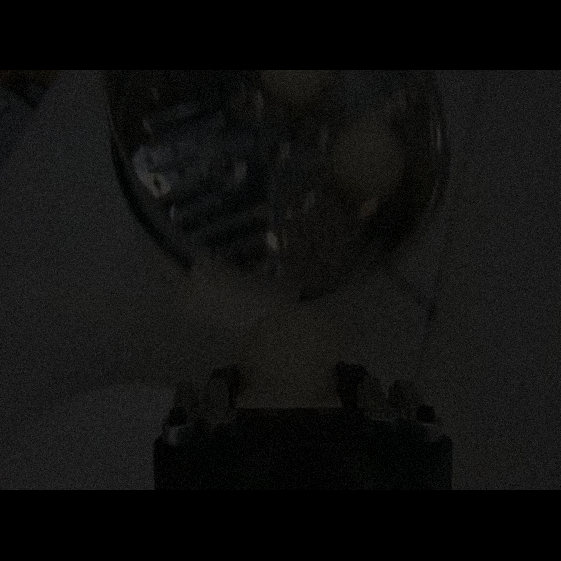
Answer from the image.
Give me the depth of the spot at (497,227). Around 20.4 in.
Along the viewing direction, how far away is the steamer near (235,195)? Around 13.7 in.
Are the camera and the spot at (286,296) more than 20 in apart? No.
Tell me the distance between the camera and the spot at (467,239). Around 22.2 in.
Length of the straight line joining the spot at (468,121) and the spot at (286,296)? Around 22.7 in.
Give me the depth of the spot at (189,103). Around 13.8 in.
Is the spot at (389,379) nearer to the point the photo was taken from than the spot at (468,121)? Yes.
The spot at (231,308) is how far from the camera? Around 11.0 in.
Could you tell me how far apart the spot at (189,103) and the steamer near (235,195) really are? Around 3.8 in.
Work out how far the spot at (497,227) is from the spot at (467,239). Around 2.0 in.
